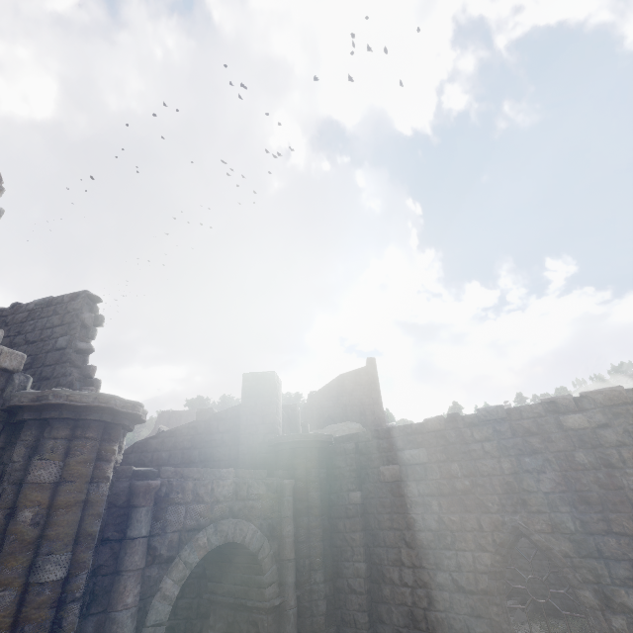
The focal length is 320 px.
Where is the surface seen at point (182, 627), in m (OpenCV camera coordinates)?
(-3.98, 9.23, 9.39)

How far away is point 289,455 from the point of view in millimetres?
10617

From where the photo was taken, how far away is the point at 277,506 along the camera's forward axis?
30.3ft

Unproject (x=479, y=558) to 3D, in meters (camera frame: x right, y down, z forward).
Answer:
(3.96, 5.88, 7.70)

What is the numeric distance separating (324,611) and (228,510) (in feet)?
13.6

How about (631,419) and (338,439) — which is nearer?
(631,419)

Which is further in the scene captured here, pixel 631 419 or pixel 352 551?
pixel 352 551

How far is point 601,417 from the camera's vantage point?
7270 millimetres

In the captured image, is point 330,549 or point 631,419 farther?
point 330,549

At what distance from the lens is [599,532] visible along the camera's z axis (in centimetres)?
668

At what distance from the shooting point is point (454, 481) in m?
8.66

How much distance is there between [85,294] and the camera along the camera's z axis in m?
9.67

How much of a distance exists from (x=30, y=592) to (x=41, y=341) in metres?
6.87

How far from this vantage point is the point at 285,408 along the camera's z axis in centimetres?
1673

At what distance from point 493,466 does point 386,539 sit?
3.76 metres

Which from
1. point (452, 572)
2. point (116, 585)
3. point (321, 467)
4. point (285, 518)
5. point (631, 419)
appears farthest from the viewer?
point (321, 467)

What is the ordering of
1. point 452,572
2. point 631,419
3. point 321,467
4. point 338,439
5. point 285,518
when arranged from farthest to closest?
point 338,439 → point 321,467 → point 285,518 → point 452,572 → point 631,419

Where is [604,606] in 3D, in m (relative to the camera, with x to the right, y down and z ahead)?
(5.70, 5.74, 6.26)

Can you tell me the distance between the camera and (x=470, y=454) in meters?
8.64

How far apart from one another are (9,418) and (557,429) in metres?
11.5

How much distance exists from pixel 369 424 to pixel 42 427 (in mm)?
41395

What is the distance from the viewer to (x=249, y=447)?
11.3 metres

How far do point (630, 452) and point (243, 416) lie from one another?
1076 centimetres
